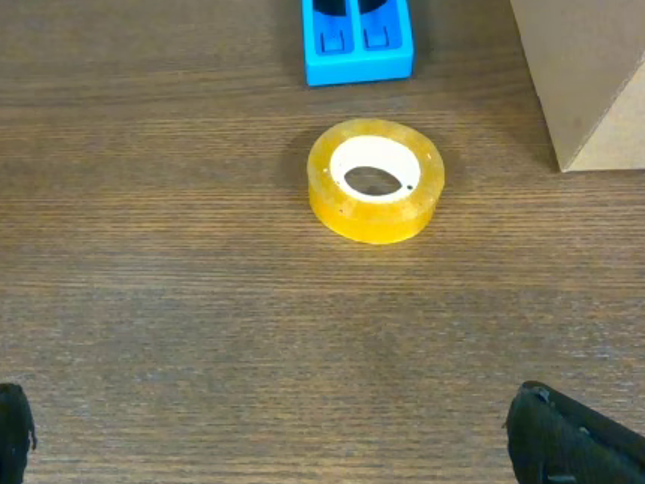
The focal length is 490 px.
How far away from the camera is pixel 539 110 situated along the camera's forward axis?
0.795 ft

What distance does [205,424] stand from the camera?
177 millimetres

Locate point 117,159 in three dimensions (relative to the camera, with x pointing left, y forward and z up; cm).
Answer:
(10.3, 23.4, 4.1)

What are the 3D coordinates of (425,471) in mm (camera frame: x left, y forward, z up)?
(-35, 171, -78)

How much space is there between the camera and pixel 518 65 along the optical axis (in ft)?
0.840

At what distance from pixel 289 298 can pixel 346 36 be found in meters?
0.140

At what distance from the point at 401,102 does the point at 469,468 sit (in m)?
0.165

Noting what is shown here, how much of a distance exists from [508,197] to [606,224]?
0.040 meters

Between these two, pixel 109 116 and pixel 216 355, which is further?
pixel 109 116

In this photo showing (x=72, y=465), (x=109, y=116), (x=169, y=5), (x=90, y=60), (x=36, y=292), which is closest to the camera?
(x=72, y=465)

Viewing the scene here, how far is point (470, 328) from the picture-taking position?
0.193 metres

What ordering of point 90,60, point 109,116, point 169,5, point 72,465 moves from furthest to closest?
point 169,5 → point 90,60 → point 109,116 → point 72,465

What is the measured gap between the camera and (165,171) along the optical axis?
0.230 m

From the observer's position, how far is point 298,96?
250mm

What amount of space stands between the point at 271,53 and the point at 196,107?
53 millimetres

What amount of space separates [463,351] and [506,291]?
31 mm

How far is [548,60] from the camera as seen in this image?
0.766 ft

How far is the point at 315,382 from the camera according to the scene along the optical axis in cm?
18.4

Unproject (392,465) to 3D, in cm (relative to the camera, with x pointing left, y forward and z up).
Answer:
(-2.4, 17.2, -7.7)

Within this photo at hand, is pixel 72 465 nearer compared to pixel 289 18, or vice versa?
pixel 72 465

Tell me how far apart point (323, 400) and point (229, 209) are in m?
0.094

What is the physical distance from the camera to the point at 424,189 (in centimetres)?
20.2

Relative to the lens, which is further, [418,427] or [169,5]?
[169,5]
